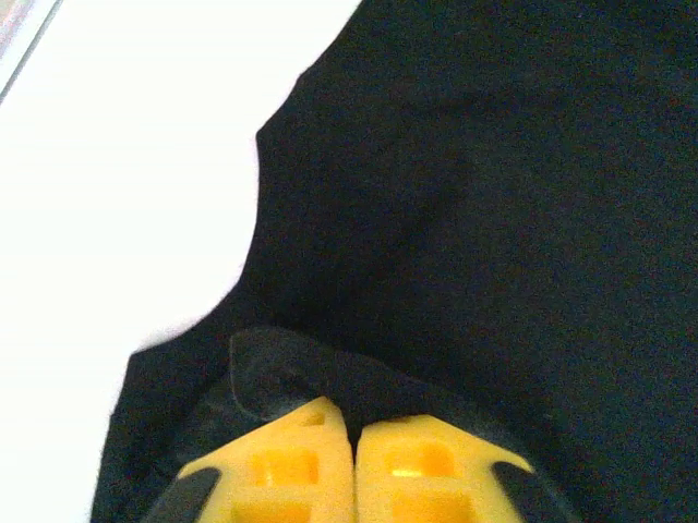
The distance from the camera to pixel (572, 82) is 0.192 m.
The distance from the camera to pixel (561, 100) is 0.193 m.
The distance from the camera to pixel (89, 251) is 0.199 m.
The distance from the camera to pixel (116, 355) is 0.201 m.
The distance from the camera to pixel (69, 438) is 0.202 m.
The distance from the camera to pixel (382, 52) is 0.195 m.
